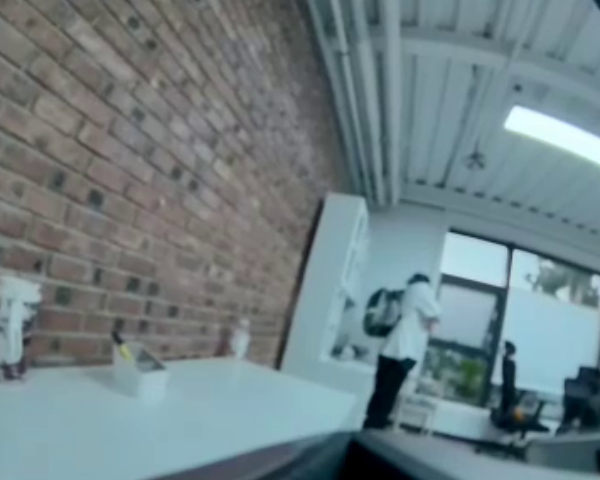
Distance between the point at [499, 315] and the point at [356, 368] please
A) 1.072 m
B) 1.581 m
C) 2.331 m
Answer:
C) 2.331 m
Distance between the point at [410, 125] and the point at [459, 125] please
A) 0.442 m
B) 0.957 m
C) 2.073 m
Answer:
A) 0.442 m
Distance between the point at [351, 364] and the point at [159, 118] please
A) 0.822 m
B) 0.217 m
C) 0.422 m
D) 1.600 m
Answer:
D) 1.600 m
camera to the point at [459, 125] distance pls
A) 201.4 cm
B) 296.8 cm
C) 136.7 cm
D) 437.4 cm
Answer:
A) 201.4 cm
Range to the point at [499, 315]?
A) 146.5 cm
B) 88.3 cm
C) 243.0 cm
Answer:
C) 243.0 cm
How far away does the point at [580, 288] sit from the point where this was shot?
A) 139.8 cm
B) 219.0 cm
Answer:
B) 219.0 cm
